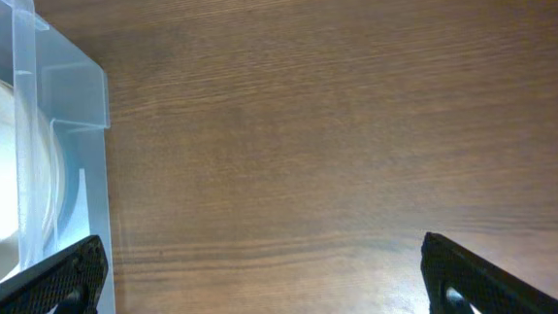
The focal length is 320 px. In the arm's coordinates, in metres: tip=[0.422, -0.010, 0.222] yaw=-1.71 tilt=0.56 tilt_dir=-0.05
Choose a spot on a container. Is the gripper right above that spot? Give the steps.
Container: at (5, 45)
Going straight down, the gripper lands at: (269, 200)
Gap right in the picture ≈ -0.241 m
Gap up in the picture ≈ 0.142 m
Picture right, in the arm's axes = (cos(yaw), sin(yaw)) = (cos(-1.71), sin(-1.71)) = (-0.139, -0.990)
Picture up, in the arm's axes = (-sin(yaw), cos(yaw)) = (0.990, -0.139)
Move = gap right · picture right + gap up · picture up = -0.241 · (-0.139, -0.990) + 0.142 · (0.990, -0.139) = (0.174, 0.219) m
Target = tip + move = (0.422, -0.010) + (0.174, 0.219) = (0.596, 0.209) m
Distance to move = √(0.174² + 0.219²) = 0.280 m
Lined up (within 0.02 m)? 0.280 ≥ 0.02, so no
